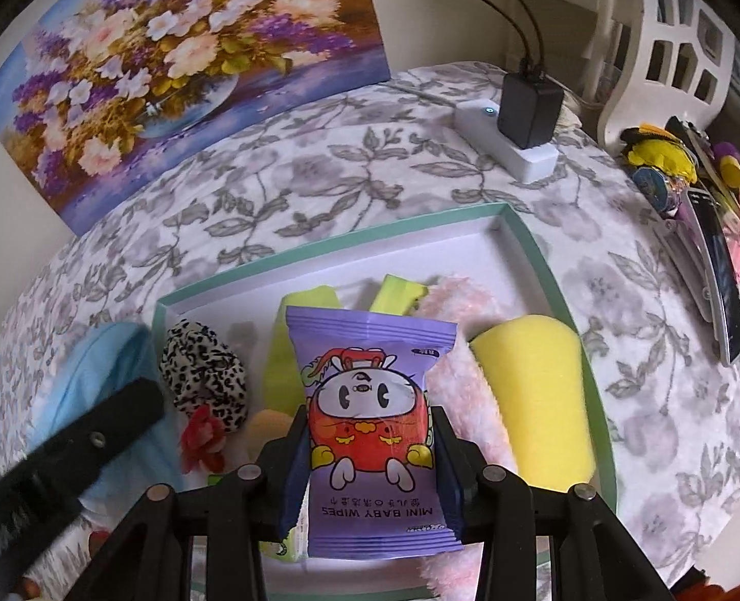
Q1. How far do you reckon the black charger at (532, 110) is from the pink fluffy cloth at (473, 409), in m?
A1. 0.236 meters

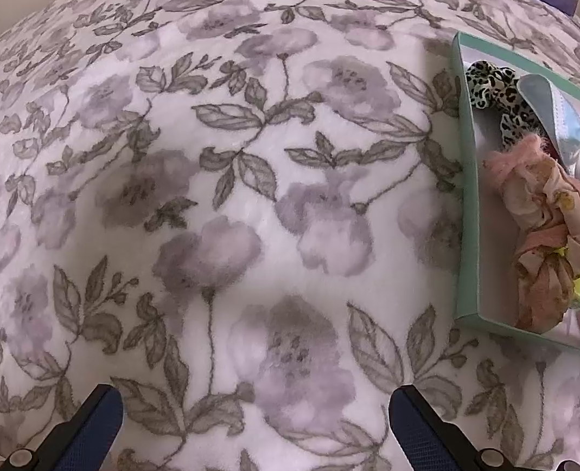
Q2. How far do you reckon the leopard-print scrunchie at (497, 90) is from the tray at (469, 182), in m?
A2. 0.082 meters

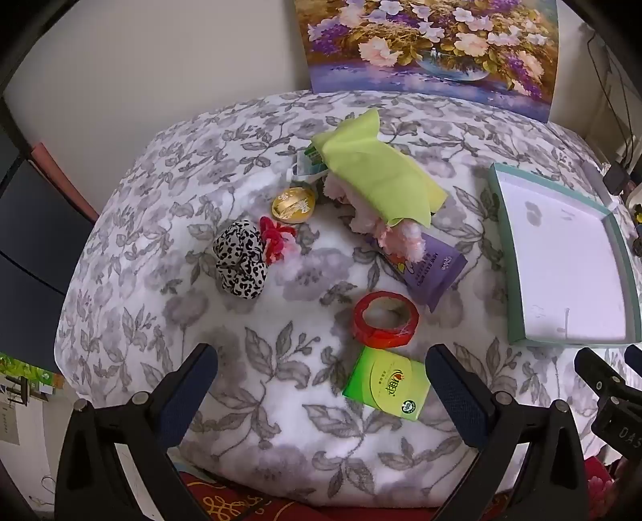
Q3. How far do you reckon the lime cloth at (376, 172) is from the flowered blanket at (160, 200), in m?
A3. 0.389 meters

